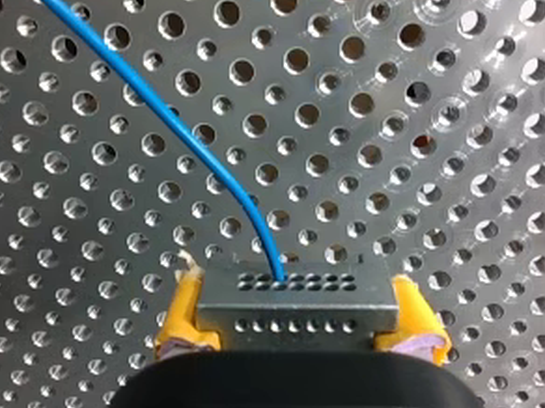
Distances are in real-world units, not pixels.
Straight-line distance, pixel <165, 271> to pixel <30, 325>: 7.1 cm.
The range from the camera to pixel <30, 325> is 25.9 cm.
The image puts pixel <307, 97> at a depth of 20.4 cm.
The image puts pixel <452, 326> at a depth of 24.2 cm.
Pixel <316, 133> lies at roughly 20.9 cm from the camera.
